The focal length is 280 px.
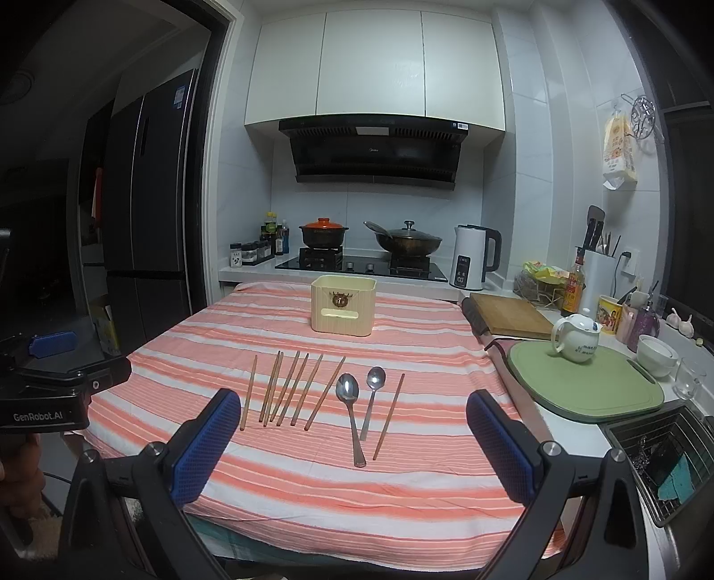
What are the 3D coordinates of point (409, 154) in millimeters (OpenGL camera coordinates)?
(288, 778, -1207)

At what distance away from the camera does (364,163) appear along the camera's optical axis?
1.272 metres

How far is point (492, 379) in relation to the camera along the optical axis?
50.0cm

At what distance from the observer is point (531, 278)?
2.868ft

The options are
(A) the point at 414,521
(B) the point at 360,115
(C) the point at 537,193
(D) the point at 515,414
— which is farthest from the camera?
(B) the point at 360,115

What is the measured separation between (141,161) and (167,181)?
11.61 inches

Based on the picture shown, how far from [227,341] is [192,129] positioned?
97.3 cm

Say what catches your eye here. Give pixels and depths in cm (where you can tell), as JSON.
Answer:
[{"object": "white teapot", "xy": [576, 341], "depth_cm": 41.0}, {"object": "sink rack", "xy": [661, 460]}, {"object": "wooden board", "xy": [512, 314], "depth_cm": 68.3}, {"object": "green mat", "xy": [589, 388]}, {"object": "cream holder box", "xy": [343, 310], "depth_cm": 69.1}]

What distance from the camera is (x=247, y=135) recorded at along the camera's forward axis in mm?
1136

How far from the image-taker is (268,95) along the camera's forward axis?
1.009 meters

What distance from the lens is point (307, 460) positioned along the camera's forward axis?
1.065 feet

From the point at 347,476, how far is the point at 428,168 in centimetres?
137.1

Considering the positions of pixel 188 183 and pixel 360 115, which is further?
pixel 360 115

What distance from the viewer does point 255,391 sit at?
1.522 feet

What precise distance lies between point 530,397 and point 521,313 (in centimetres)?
40.5

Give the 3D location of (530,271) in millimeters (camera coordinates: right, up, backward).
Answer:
(713, 150, -925)

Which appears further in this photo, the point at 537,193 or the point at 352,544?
the point at 537,193

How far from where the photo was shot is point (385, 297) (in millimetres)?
998
